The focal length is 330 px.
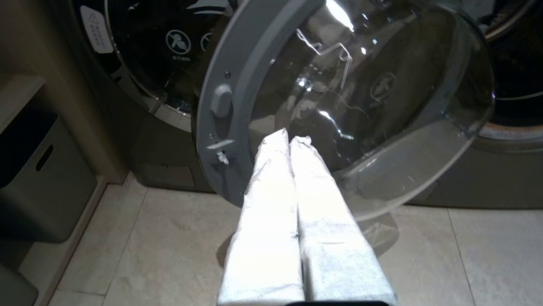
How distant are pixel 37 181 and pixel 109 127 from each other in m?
0.237

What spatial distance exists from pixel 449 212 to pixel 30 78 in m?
1.282

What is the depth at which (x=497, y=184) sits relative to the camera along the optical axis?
0.998 metres

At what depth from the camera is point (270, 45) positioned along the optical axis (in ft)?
1.237

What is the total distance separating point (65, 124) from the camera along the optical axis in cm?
88.7

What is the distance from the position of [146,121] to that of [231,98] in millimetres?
556

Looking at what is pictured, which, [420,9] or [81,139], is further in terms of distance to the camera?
[81,139]

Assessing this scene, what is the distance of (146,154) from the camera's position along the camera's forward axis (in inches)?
38.69

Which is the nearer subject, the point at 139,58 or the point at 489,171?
the point at 139,58

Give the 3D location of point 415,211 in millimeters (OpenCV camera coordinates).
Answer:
(478, 195, 1101)

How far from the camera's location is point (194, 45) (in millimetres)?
699

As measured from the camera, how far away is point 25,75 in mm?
763

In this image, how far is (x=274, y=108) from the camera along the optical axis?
1.414ft

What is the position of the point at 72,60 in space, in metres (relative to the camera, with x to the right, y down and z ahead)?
(-0.485, -0.223, 0.768)

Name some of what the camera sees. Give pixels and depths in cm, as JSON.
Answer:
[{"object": "door", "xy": [238, 77], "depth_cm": 38.9}]

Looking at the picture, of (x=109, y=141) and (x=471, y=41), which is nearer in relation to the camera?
(x=471, y=41)

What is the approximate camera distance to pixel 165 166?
3.337ft

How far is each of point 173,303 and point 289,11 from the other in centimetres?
83.4
